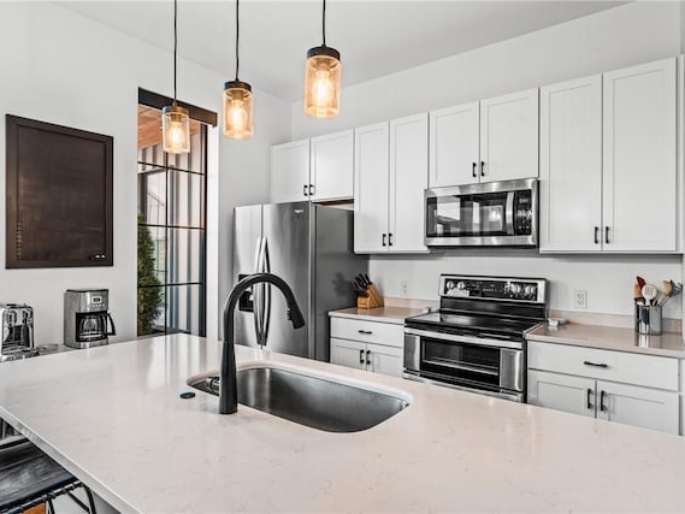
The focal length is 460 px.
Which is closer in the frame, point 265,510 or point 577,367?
point 265,510

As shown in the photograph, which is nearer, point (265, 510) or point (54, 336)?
point (265, 510)

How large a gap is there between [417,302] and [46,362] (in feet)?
8.35

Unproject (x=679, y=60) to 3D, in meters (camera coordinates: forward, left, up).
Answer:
(2.35, -1.72, 1.00)

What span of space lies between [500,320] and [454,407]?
1849mm

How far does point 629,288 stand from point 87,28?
3.73m

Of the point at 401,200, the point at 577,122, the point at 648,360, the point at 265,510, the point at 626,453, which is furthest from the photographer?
the point at 401,200

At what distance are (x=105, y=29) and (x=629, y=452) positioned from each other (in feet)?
11.6

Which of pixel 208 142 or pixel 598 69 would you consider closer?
pixel 598 69

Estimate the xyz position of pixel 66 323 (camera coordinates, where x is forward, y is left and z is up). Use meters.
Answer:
(2.75, 1.66, -0.40)

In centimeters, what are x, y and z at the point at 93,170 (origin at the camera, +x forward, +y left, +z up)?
(292, 159, 55)

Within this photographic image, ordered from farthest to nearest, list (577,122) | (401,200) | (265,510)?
(401,200) → (577,122) → (265,510)

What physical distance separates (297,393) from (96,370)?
75 centimetres

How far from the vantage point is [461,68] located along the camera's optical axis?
11.4 ft

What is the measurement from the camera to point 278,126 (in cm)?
437

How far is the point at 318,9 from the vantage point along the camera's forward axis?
2.80 meters

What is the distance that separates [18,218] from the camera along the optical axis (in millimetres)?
2564

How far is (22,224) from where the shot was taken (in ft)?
8.47

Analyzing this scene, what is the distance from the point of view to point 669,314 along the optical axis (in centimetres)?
265

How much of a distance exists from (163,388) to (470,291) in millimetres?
2346

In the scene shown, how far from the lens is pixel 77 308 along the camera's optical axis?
269 cm

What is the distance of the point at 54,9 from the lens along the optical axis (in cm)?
275

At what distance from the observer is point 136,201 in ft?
10.4
